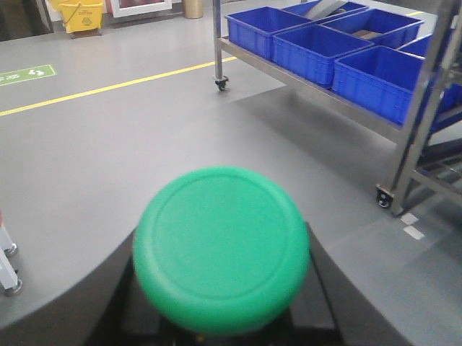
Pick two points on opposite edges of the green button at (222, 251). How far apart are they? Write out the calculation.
True size: about 3.8 cm
Edges: (133, 251), (308, 251)
Size in pixels = 308 - 133 = 175 px
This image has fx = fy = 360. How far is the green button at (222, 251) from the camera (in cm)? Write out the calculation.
Depth = focal length * true size / size in pixels = 360 * 3.8 / 175 = 7.8 cm
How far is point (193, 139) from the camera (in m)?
2.053
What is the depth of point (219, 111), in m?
2.332
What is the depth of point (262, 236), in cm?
7.9
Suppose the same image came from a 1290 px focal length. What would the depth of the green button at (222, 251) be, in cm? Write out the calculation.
Depth = focal length * true size / size in pixels = 1290 * 3.8 / 175 = 28.0 cm
